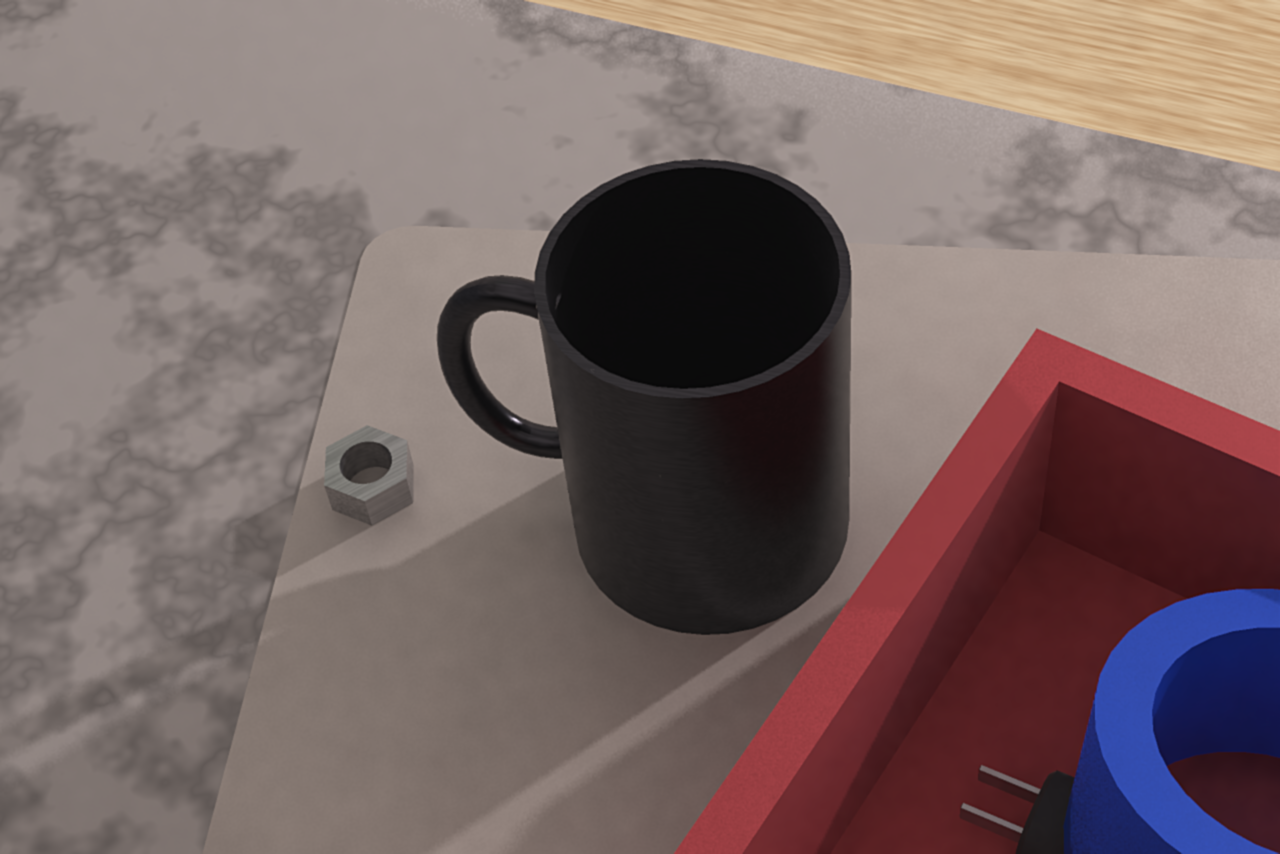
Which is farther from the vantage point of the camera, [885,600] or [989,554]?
[989,554]

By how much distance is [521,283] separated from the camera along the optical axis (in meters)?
0.586

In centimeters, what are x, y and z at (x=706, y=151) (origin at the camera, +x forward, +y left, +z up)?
(75.1, -2.4, 9.8)

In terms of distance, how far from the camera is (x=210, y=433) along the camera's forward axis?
2.262 ft

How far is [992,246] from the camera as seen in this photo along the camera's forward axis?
71.4 centimetres

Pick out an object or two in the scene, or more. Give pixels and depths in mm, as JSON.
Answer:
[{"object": "mug", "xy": [693, 463], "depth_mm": 560}]

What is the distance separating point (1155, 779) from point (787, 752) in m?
0.088

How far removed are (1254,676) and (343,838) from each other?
253mm

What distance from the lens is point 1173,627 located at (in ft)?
1.772

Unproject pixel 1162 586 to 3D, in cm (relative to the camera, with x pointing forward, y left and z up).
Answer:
(62.3, -15.4, -4.7)

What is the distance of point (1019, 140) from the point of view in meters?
0.743

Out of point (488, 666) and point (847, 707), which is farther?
point (488, 666)

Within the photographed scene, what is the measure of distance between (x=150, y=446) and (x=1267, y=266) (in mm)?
371

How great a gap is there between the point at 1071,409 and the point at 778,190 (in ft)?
0.333

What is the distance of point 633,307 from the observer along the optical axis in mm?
627

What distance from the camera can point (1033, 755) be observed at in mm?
593

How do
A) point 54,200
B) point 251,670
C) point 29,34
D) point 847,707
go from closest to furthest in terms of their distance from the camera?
point 847,707 → point 251,670 → point 54,200 → point 29,34

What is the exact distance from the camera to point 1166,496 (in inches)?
23.26
